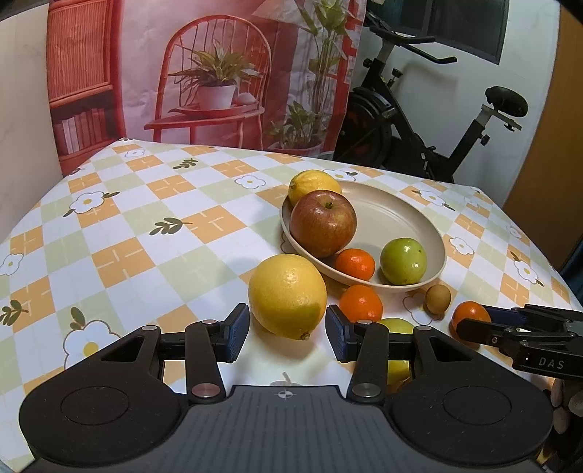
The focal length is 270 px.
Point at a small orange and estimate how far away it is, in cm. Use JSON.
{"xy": [353, 261], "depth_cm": 23.4}
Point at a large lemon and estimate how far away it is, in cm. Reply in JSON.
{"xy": [288, 298], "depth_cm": 17.5}
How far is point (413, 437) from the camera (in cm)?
4.1
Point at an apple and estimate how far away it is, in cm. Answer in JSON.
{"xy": [323, 221], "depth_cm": 23.4}
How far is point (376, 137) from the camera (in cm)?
126.5
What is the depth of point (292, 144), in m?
1.16
